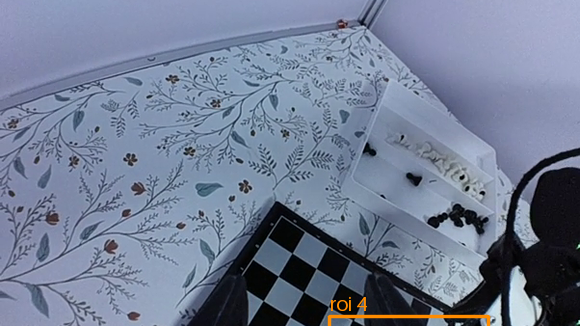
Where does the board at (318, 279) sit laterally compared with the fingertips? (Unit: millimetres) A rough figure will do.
Right: 13 mm.
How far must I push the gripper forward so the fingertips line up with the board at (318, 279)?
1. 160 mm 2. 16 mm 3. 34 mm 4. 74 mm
1
